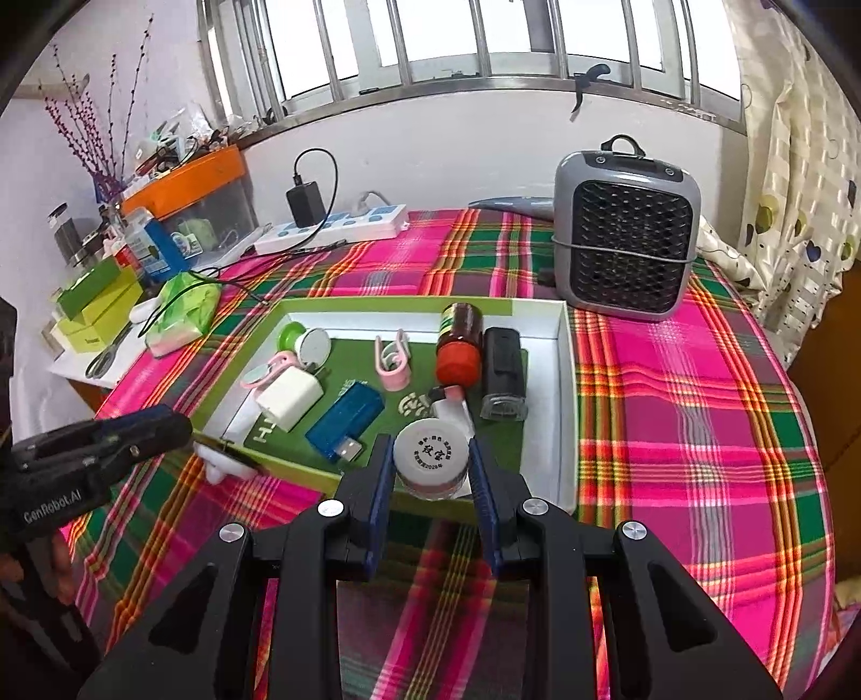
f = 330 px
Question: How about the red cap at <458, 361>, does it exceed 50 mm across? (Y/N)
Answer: N

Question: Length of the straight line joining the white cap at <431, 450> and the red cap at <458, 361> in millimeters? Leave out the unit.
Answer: 96

